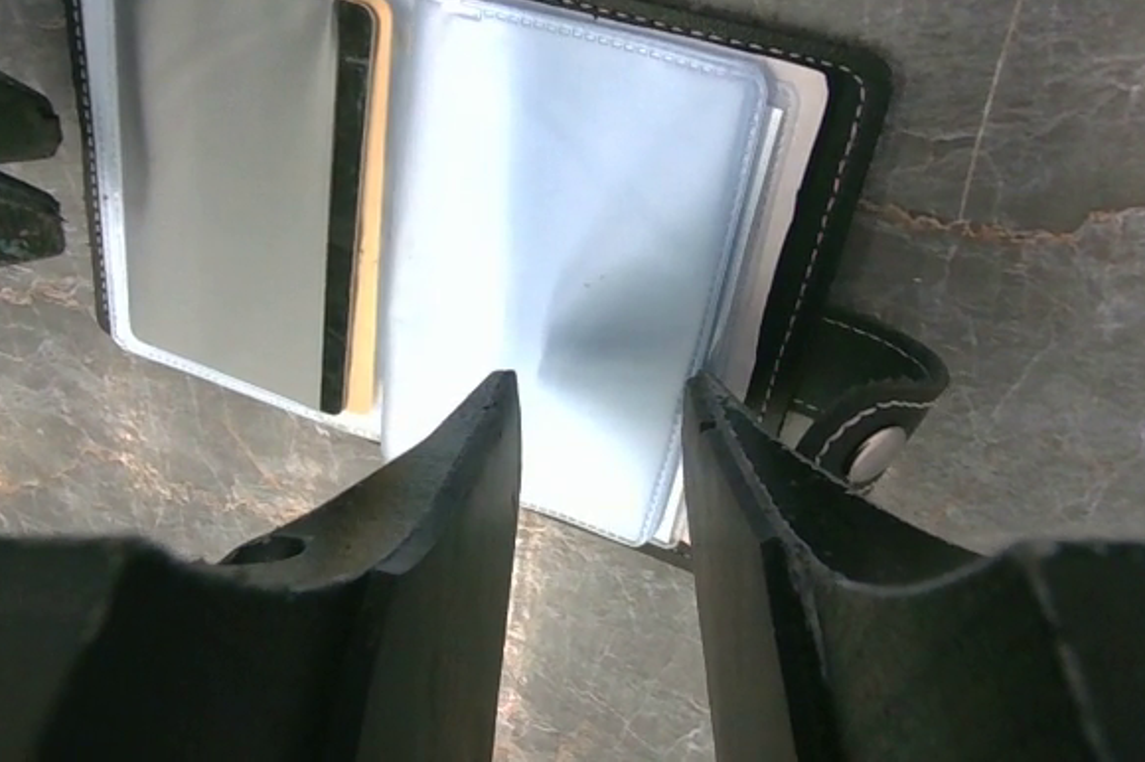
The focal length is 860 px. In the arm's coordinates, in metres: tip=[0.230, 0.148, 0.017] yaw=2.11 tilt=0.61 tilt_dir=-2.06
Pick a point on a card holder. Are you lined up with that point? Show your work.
Card holder: at (530, 184)
Spot straight below the gripper: (611, 373)
Gap right in the picture ~ -0.014 m
Gap up in the picture ~ 0.034 m
Picture right, in the arm's axes = (cos(yaw), sin(yaw)) = (cos(2.11), sin(2.11)) = (-0.513, 0.858)
Picture up, in the arm's axes = (-sin(yaw), cos(yaw)) = (-0.858, -0.513)
Move = gap right * picture right + gap up * picture up = -0.014 * (-0.513, 0.858) + 0.034 * (-0.858, -0.513) = (-0.022, -0.029) m
Goal = tip + move = (0.230, 0.148) + (-0.022, -0.029) = (0.208, 0.119) m
Distance to move = sqrt((-0.022)**2 + (-0.029)**2) = 0.036 m
Lined up (within 0.02 m)? 0.036 >= 0.02, so no
